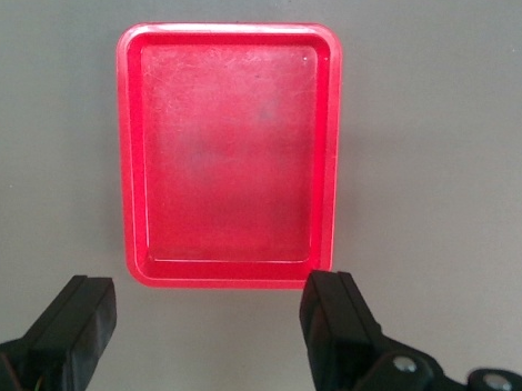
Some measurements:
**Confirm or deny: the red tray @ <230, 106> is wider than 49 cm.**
Nope.

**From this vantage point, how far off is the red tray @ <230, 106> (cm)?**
About 54.3 cm.

